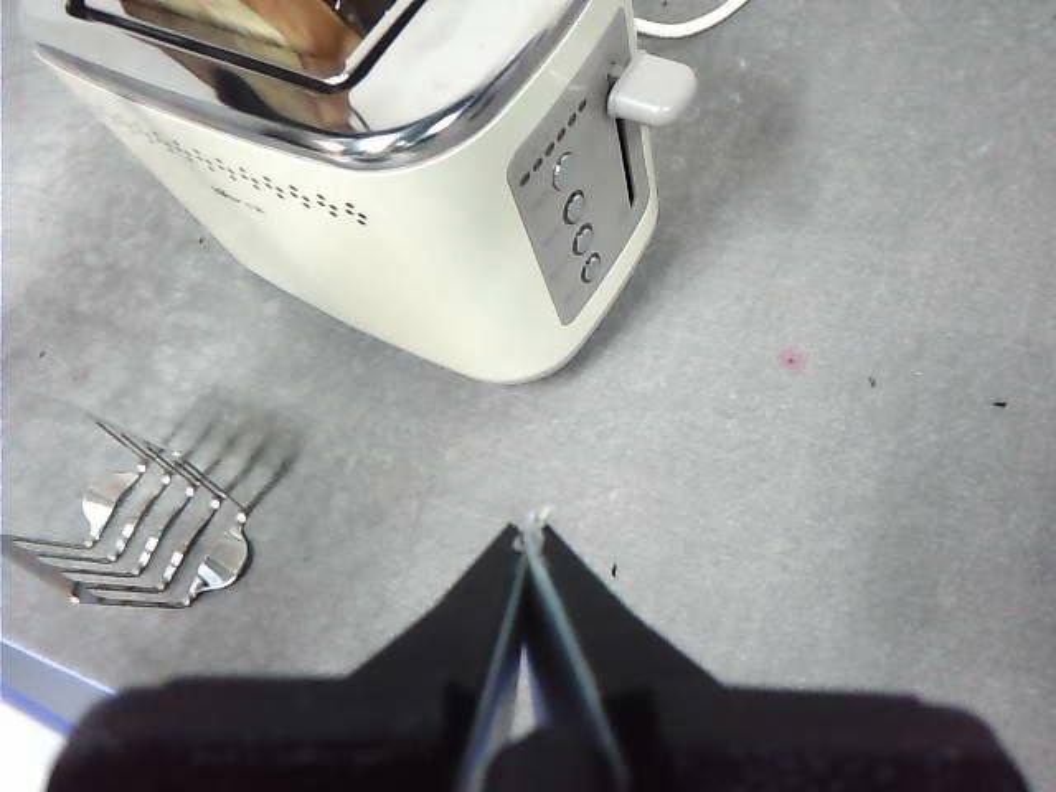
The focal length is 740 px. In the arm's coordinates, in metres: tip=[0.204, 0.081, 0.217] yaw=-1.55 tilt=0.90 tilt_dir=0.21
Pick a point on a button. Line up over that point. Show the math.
Button: pixel (575, 208)
Where the gripper would land: (644, 693)
Error right in the image ≈ -0.009 m
Error up in the image ≈ 0.166 m
Image right, in the arm's axes = (cos(yaw), sin(yaw)) = (cos(-1.55), sin(-1.55)) = (0.021, -1.000)
Image up, in the arm's axes = (-sin(yaw), cos(yaw)) = (1.000, 0.021)
Move = error right · image right + error up · image up = -0.009 · (0.021, -1.000) + 0.166 · (1.000, 0.021) = (0.166, 0.012) m
Goal = tip + move = (0.204, 0.081) + (0.166, 0.012) = (0.370, 0.093) m
Distance to move = √(0.166² + 0.012²) = 0.166 m
Lined up already (within 0.02 m)? 0.166 ≥ 0.02, so no
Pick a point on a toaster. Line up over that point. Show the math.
Toaster: pixel (413, 246)
Where the gripper would land: (644, 693)
Error right in the image ≈ -0.063 m
Error up in the image ≈ 0.134 m
Image right, in the arm's axes = (cos(yaw), sin(yaw)) = (cos(-1.55), sin(-1.55)) = (0.021, -1.000)
Image up, in the arm's axes = (-sin(yaw), cos(yaw)) = (1.000, 0.021)
Move = error right · image right + error up · image up = -0.063 · (0.021, -1.000) + 0.134 · (1.000, 0.021) = (0.133, 0.066) m
Goal = tip + move = (0.204, 0.081) + (0.133, 0.066) = (0.337, 0.147) m
Distance to move = √(0.133² + 0.066²) = 0.148 m
Lined up already (within 0.02 m)? 0.148 ≥ 0.02, so no
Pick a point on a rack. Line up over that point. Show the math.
Rack: pixel (149, 528)
Where the gripper would land: (644, 693)
Error right in the image ≈ -0.257 m
Error up in the image ≈ 0.086 m
Image right, in the arm's axes = (cos(yaw), sin(yaw)) = (cos(-1.55), sin(-1.55)) = (0.021, -1.000)
Image up, in the arm's axes = (-sin(yaw), cos(yaw)) = (1.000, 0.021)
Move = error right · image right + error up · image up = -0.257 · (0.021, -1.000) + 0.086 · (1.000, 0.021) = (0.081, 0.259) m
Goal = tip + move = (0.204, 0.081) + (0.081, 0.259) = (0.285, 0.340) m
Distance to move = √(0.081² + 0.259²) = 0.271 m
Lined up already (within 0.02 m)? 0.271 ≥ 0.02, so no
